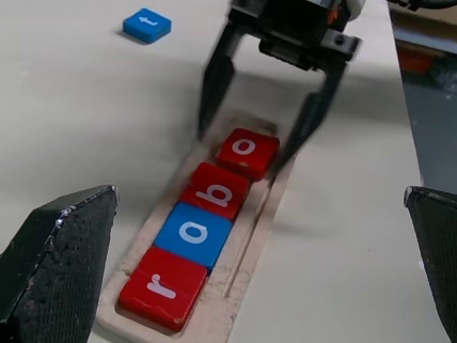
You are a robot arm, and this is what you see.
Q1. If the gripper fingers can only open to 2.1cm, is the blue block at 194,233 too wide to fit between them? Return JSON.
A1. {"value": true}

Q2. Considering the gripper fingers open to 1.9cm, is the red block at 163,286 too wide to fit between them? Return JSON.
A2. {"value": true}

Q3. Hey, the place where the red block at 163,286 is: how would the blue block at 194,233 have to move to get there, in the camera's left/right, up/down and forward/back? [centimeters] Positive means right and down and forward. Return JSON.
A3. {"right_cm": -1.3, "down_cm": 2.2, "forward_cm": -2.4}

